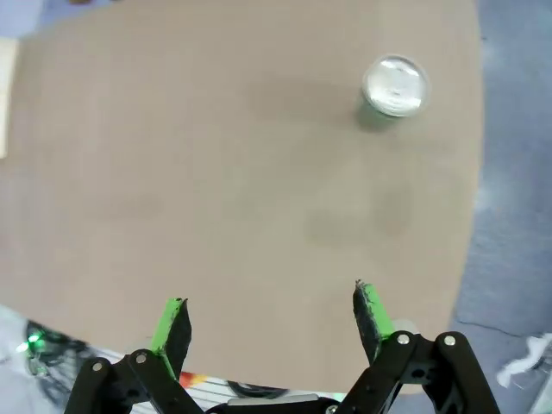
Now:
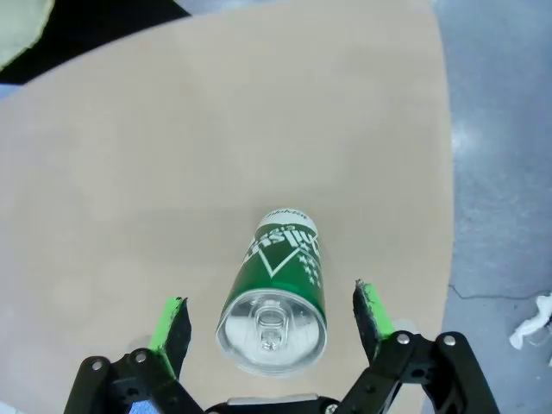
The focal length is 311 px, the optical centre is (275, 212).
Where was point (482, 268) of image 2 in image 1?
[483, 296]
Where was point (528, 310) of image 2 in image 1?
[519, 348]
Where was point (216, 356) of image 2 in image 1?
[286, 217]
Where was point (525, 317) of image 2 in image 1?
[515, 356]
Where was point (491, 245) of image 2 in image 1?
[494, 274]
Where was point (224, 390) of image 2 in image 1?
[280, 260]
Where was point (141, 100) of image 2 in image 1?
[287, 11]
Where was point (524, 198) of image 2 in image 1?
[530, 236]
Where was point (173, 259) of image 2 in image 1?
[280, 118]
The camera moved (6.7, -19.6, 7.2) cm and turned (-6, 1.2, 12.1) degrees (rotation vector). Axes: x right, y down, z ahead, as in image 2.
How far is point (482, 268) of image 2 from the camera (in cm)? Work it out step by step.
In image 1: (483, 296)
Lens distortion: too large to triangulate
Estimated depth ≈ 116.0 cm
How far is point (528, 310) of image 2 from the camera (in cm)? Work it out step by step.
In image 1: (519, 348)
Lens distortion: too large to triangulate
Estimated depth ≈ 119.9 cm
